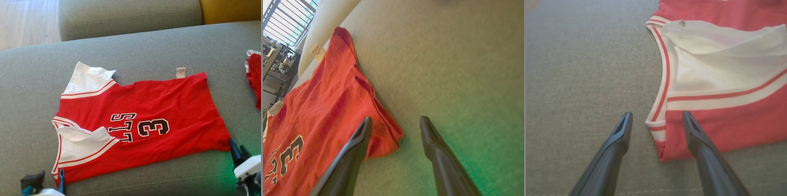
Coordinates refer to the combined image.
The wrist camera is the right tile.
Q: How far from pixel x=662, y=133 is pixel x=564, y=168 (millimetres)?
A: The distance is about 88 mm.
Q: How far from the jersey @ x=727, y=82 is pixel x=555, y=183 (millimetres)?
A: The distance is about 178 mm.
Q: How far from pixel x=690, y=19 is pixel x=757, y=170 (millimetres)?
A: The distance is about 187 mm.
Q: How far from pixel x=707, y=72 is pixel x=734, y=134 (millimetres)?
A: The distance is about 61 mm.
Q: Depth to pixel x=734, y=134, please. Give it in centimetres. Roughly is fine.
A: About 12 cm.
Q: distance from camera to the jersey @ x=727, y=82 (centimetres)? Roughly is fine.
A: 13 cm, roughly.
